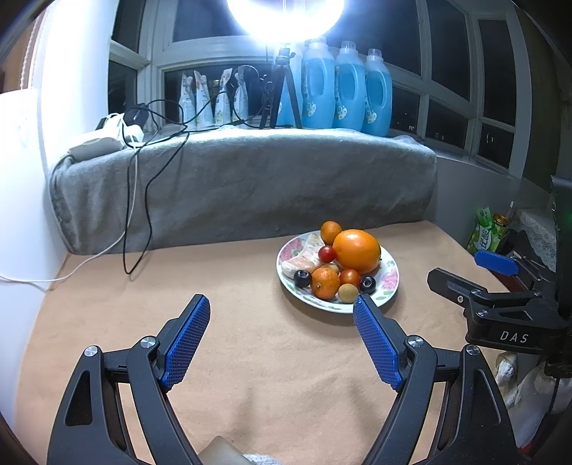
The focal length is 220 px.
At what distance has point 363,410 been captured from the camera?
0.497 ft

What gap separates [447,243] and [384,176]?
0.207 meters

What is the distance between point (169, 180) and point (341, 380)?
0.359m

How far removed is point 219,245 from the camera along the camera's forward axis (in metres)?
0.385

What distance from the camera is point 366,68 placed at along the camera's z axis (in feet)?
1.638

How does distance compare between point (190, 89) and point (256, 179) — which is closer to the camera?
point (256, 179)

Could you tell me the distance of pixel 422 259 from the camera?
0.347m

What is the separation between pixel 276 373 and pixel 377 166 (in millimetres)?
375

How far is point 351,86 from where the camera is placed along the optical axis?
50.4 cm

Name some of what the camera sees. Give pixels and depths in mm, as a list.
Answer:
- flowered white plate (388,286): 267 mm

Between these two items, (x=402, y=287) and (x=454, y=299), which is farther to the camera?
(x=402, y=287)

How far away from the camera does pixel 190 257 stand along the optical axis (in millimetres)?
352

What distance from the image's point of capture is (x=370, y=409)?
0.151 metres

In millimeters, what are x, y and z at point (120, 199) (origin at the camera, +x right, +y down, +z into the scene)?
(-277, -65, 301)

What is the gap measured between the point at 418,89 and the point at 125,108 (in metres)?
1.591

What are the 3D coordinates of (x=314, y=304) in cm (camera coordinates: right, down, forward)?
(3.7, 7.6, 24.1)

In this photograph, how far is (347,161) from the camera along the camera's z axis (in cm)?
35.7

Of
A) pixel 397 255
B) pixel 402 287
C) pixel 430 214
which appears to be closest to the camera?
pixel 402 287
